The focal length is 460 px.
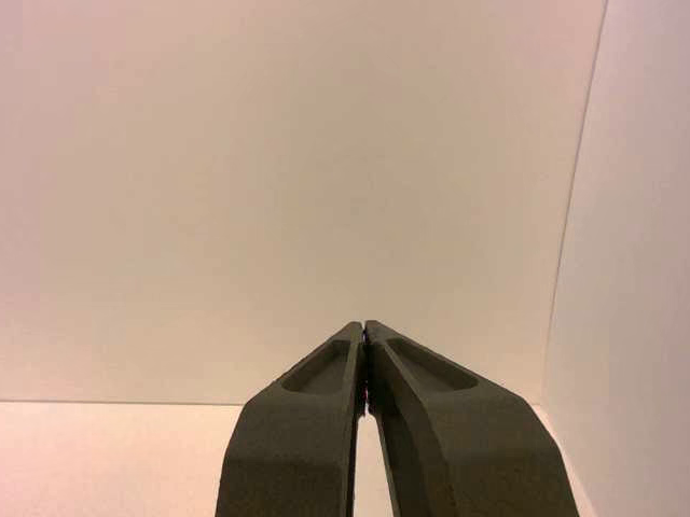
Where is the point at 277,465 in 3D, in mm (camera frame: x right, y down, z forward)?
(-10, 32, 70)

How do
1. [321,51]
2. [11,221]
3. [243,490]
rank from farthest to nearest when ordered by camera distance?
[11,221] > [321,51] > [243,490]

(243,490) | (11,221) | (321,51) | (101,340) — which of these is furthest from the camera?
(101,340)

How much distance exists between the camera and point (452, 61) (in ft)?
1.493

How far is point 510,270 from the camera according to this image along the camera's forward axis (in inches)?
20.83

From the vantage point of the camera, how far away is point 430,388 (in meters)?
0.090

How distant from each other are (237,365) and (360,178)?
275 millimetres

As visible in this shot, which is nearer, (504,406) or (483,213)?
(504,406)

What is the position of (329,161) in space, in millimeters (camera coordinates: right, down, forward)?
(-16, -103, 483)

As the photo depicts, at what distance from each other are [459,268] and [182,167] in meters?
0.324

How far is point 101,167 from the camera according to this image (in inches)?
18.94

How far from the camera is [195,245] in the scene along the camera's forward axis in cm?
51.2

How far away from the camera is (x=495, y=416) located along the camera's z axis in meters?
0.077

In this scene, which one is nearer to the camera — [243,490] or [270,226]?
[243,490]

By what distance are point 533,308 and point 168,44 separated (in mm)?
489

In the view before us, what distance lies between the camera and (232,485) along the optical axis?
69mm

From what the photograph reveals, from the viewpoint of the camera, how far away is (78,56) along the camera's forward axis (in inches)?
17.47

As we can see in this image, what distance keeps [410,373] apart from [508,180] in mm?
443

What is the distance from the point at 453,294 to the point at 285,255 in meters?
0.200

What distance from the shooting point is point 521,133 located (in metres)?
0.479

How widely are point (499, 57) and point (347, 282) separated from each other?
0.284 meters

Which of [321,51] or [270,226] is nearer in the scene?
[321,51]

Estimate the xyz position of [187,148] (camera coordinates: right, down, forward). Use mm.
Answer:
(-165, -115, 475)
